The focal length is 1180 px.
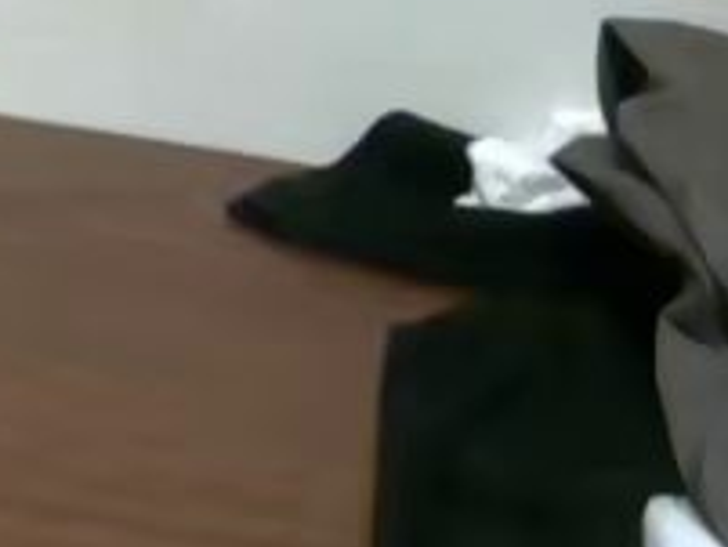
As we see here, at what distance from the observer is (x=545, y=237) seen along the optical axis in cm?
54.5

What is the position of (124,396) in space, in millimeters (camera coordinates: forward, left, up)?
(417, 87, -45)

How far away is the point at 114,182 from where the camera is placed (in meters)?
0.565

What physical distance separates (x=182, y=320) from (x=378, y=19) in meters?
0.207

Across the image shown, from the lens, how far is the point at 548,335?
457mm

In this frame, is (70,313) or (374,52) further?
(374,52)

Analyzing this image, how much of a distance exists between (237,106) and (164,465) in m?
0.274

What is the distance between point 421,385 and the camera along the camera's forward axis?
435 mm

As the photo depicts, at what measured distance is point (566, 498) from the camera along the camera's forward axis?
367 millimetres

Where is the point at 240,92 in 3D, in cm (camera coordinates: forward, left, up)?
(61.1, 6.6, 9.4)

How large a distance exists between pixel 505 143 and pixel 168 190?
0.167 metres

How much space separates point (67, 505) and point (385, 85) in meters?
0.320

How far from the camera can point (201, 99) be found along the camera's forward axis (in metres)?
0.612

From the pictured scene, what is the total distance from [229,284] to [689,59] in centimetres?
19.9

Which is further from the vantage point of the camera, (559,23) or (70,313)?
(559,23)

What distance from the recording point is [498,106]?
0.618m

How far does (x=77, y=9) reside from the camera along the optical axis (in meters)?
0.587

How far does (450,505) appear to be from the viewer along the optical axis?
36.7 cm

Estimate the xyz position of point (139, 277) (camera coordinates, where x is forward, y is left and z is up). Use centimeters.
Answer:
(49.2, 9.6, -0.2)

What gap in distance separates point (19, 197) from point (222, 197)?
0.100 meters
